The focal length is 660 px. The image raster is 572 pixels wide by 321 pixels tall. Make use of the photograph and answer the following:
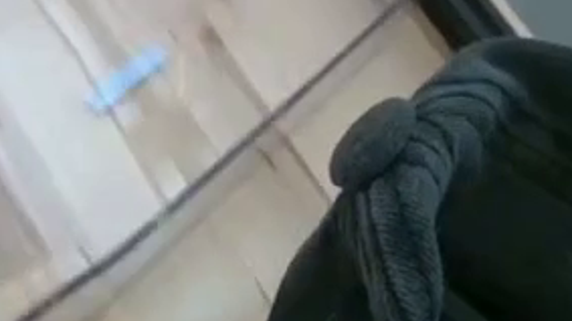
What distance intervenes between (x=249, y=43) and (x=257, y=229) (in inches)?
3.27

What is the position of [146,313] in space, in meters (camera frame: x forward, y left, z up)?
(0.237, 0.050, -0.056)

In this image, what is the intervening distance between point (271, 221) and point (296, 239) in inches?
0.47

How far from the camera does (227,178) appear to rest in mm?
262

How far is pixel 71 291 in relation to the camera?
23.3cm

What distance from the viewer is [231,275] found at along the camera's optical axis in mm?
249

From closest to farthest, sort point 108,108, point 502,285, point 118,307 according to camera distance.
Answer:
point 502,285 < point 118,307 < point 108,108

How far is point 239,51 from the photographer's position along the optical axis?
11.22 inches

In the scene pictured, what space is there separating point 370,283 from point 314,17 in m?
0.22

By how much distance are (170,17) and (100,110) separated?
0.173ft

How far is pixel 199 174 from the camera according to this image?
260 mm

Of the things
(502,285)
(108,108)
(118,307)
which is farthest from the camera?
(108,108)

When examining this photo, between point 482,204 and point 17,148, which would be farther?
point 17,148

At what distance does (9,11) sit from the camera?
0.892 ft

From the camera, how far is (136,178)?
0.26 m

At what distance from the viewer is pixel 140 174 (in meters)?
0.26

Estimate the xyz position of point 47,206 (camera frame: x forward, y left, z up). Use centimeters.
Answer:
(24.4, 8.7, -1.7)

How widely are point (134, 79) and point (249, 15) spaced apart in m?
0.06

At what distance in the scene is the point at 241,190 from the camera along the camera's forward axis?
0.860 feet

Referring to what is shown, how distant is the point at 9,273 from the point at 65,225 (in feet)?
0.08

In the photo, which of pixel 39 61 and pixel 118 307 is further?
pixel 39 61

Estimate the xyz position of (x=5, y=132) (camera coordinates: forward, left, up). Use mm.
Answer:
(252, 105, 10)
